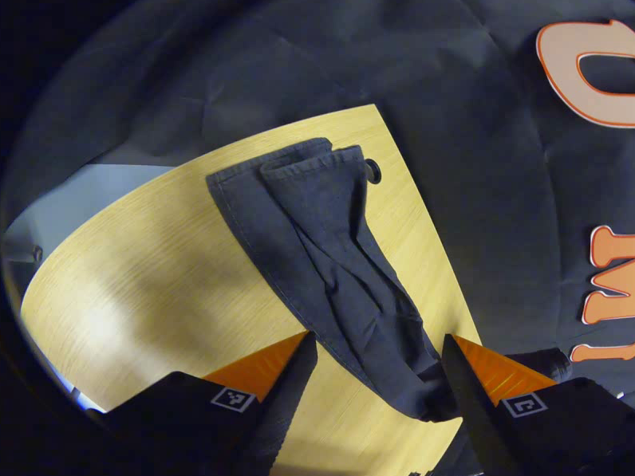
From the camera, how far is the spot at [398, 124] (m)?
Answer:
The camera is 0.54 m from the spot at [398, 124].
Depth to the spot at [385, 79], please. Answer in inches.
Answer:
Maybe 19 in.
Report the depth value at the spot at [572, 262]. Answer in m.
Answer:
0.39 m.
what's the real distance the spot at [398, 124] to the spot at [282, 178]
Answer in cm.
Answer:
Around 42 cm.
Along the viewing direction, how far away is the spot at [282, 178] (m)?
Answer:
Roughly 0.28 m from the viewpoint.
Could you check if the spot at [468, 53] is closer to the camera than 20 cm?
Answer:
Nope
